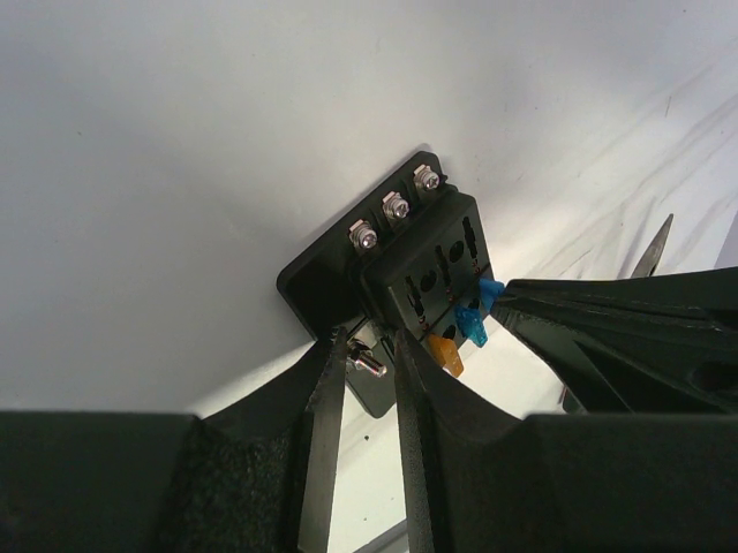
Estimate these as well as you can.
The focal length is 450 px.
The distance from the camera to the spot at column 430, row 135 exceeds that to the spot at column 69, row 213 by 5.9 centimeters.
The spot at column 232, row 361 and the spot at column 280, row 198 sit about 5.0 centimeters from each other.
Of the spot at column 5, row 305 and the spot at column 441, row 57, the one nearer the lens is the spot at column 5, row 305.
From the viewpoint of this photo, the spot at column 280, row 198 is 12.4 centimeters away.
